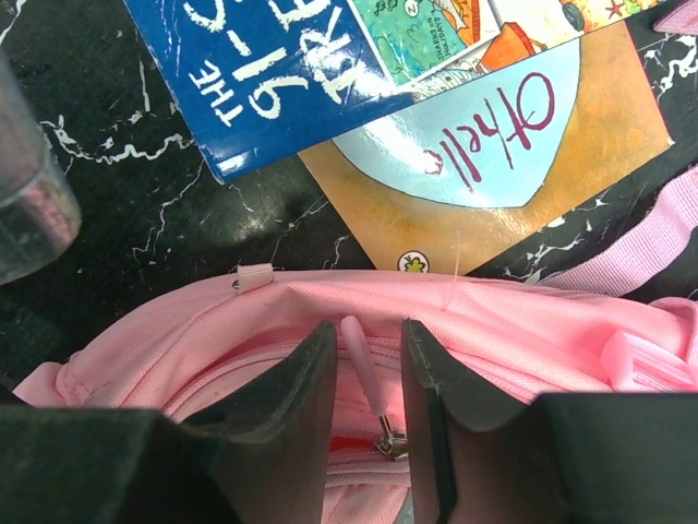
- What's the depth of the spot at pixel (388, 432) in this frame? Round it.
- 14 cm
- What's the depth to the spot at pixel (194, 85)? Round it.
- 15 cm
- I'd like the distance from the camera to the spot at pixel (540, 155). Round it.
- 18 cm
